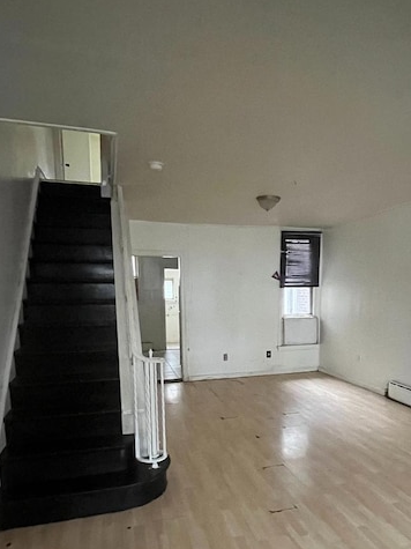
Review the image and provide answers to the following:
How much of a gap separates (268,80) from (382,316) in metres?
3.82

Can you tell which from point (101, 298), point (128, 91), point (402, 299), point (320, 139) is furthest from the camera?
point (402, 299)

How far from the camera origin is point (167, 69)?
6.50ft

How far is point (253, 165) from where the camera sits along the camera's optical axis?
329 centimetres

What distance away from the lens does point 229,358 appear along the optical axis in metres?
5.88

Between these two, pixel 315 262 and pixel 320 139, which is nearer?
pixel 320 139

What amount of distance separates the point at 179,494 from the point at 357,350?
12.6 feet

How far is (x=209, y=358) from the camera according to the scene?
19.1ft

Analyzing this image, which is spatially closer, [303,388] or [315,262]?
[303,388]

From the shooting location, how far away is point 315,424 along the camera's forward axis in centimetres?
363

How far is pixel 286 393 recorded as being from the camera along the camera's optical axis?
15.9 ft

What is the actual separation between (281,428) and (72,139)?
6219 millimetres

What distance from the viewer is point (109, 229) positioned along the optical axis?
4.21 meters

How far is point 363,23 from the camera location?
158 centimetres

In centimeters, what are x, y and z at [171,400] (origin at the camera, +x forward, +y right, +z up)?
(469, -43, -168)

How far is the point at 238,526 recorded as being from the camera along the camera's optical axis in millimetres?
1965

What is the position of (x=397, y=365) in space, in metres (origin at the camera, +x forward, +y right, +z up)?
(4.43, 2.51, -1.20)

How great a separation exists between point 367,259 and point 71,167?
5514 millimetres

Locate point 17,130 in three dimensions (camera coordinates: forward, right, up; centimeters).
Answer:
(379, -160, 118)

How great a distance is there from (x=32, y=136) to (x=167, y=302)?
5.59 m

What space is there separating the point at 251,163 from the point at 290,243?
10.6ft

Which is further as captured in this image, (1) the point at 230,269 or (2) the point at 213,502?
(1) the point at 230,269

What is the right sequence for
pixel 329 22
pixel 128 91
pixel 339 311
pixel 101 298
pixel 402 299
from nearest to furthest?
pixel 329 22
pixel 128 91
pixel 101 298
pixel 402 299
pixel 339 311
